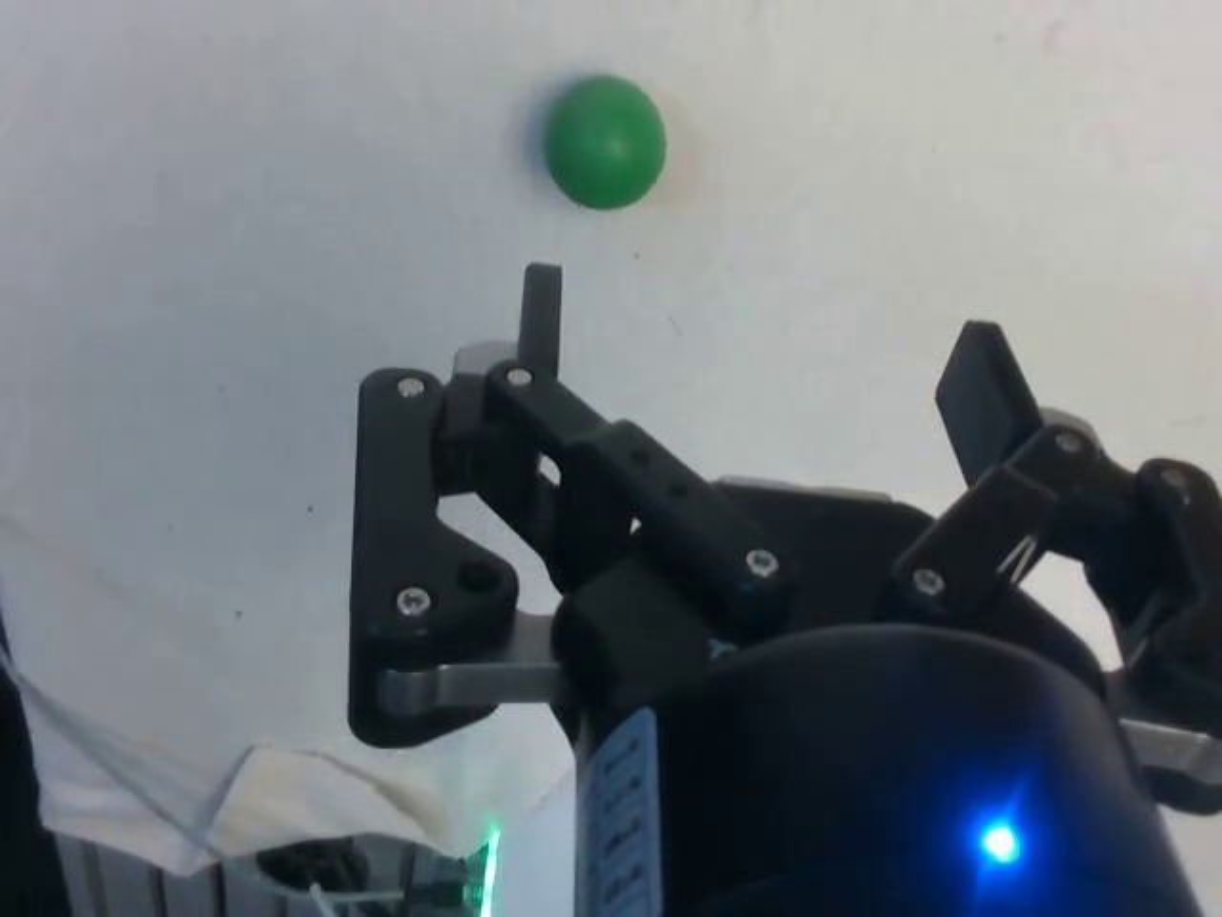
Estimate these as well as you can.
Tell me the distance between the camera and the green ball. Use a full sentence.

The picture puts the green ball at a depth of 0.380 meters.

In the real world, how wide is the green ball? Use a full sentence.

The physical width of the green ball comes out to 0.043 meters.

